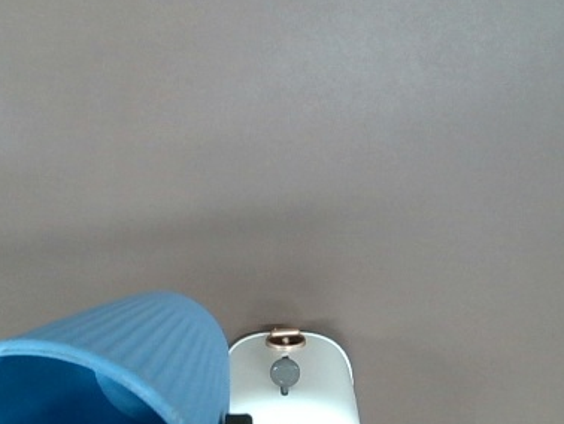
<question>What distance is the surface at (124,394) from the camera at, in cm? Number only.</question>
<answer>22.0</answer>
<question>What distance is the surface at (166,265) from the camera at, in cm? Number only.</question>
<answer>60.1</answer>
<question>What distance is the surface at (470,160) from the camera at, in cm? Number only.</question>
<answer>57.2</answer>
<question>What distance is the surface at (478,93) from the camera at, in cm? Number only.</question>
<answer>56.1</answer>
